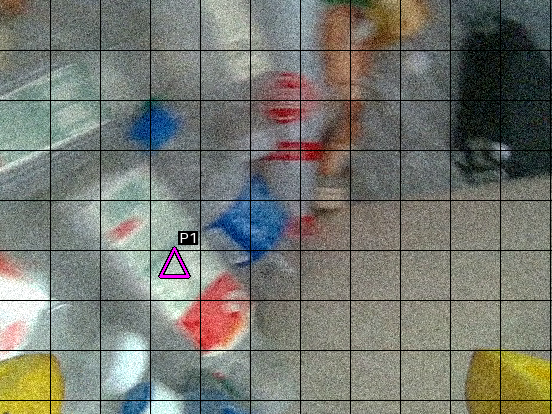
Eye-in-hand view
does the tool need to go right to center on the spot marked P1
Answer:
nope
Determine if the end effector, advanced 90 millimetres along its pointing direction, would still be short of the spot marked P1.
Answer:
yep
